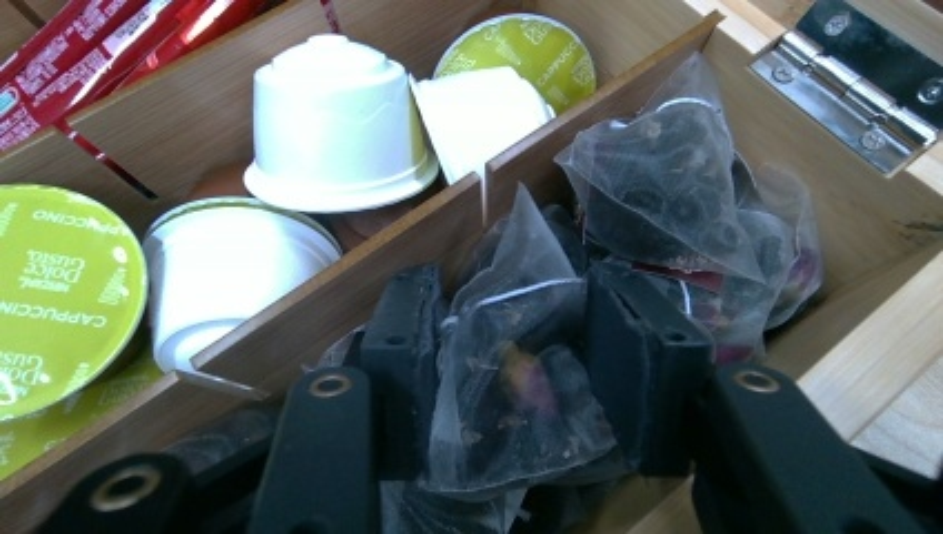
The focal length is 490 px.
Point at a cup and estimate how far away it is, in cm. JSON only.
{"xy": [345, 161], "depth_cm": 11.6}
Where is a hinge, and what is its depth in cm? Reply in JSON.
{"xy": [850, 72], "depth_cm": 10.7}
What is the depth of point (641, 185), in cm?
9.8
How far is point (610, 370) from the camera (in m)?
0.080
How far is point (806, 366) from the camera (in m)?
0.088
